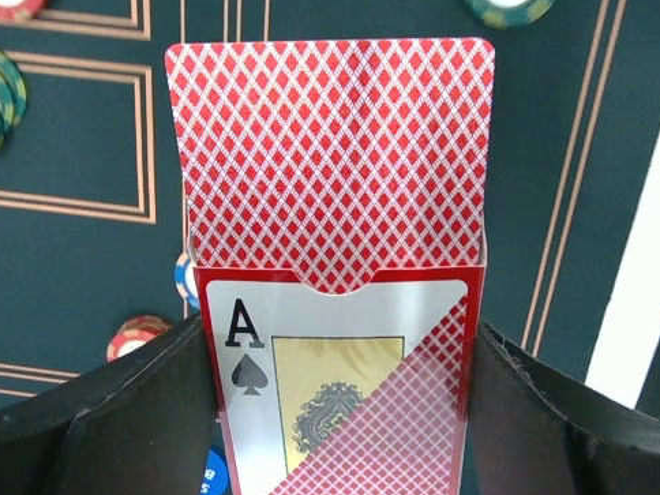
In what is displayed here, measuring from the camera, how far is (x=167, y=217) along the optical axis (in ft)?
0.952

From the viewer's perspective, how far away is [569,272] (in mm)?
273

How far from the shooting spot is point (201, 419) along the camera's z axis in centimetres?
12.4

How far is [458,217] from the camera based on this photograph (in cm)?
11.2

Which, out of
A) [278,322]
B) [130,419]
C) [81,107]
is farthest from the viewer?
[81,107]

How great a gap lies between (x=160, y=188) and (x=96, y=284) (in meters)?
0.071

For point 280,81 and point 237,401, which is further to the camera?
point 237,401

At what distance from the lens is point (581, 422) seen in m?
0.075

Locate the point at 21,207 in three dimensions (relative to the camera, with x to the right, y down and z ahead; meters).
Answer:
(-0.167, -0.021, 0.299)

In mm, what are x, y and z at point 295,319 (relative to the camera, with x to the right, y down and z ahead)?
(-8, 17, 123)

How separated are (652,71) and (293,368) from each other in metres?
0.221

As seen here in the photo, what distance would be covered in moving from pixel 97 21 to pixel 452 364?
0.237 m

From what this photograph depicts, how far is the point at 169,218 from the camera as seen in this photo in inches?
11.43

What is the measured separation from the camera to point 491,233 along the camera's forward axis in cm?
27.2

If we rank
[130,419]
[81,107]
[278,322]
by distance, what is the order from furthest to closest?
[81,107]
[278,322]
[130,419]

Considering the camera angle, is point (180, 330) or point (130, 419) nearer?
point (130, 419)

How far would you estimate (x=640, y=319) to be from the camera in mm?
277

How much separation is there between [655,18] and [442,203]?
0.637 feet

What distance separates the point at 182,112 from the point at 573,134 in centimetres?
20.5

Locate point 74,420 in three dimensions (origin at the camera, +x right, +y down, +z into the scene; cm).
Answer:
(-3.6, 2.5, 7.7)

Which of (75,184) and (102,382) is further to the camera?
(75,184)

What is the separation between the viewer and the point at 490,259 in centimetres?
27.6

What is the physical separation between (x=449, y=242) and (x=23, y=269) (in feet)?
0.919
